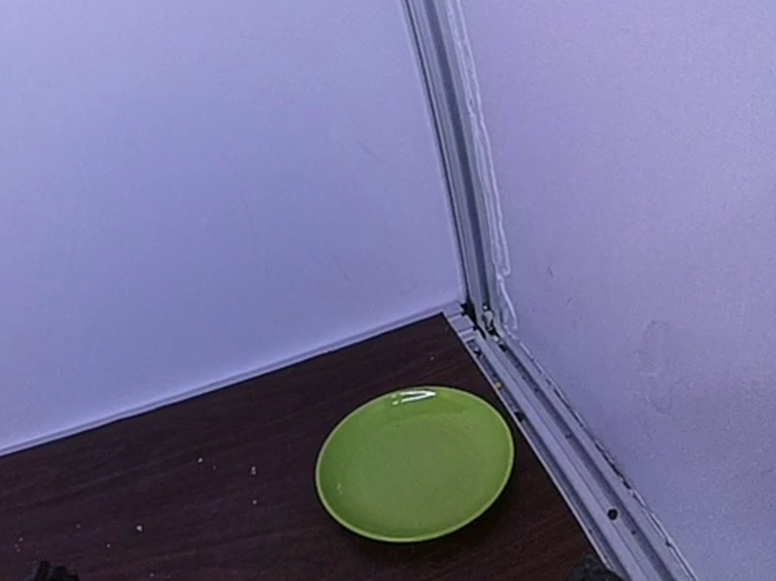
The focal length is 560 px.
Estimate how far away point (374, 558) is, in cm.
35.8
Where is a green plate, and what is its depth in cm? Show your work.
Location: (414, 462)
Endpoints: (317, 489), (512, 440)
Apparent span = sqrt((512 - 317)^2 + (489 - 440)^2) = 201 px
True span ≈ 14.8 cm
Distance from the camera = focal length * true span / apparent span = 560 * 14.8 / 201 = 41.2 cm
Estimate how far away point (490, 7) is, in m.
0.333
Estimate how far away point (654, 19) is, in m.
0.192
